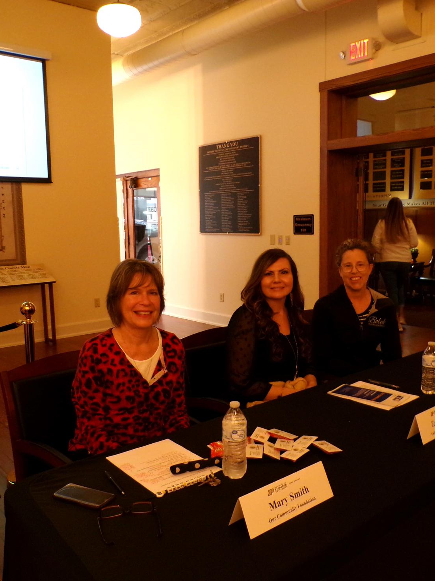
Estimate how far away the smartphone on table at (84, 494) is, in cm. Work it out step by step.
Edges: (58, 489), (109, 503)
Real size: about 12.1 cm
Size in the image = sqrt((109 - 58)^2 + (503 - 489)^2) = 53 px
Focal length: about 520 px
Distance = focal length * real size / size in the image = 520 * 12.1 / 53 = 118.7 cm
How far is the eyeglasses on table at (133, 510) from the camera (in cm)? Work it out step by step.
Edges: (98, 527), (159, 517)
Real size: about 13.9 cm
Size in the image = sqrt((159 - 98)^2 + (527 - 517)^2) = 62 px
Distance = focal length * real size / size in the image = 520 * 13.9 / 62 = 116.6 cm
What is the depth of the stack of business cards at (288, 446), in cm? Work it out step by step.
Edges: (248, 442), (342, 450)
Real size: about 26.4 cm
Size in the image = sqrt((342 - 248)^2 + (450 - 442)^2) = 94 px
Distance = focal length * real size / size in the image = 520 * 26.4 / 94 = 146.0 cm
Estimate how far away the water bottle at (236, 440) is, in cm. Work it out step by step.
Edges: (234, 400), (234, 479)
Real size: about 19.6 cm
Size in the image = 479 - 400 = 79 px
Distance = focal length * real size / size in the image = 520 * 19.6 / 79 = 129.0 cm
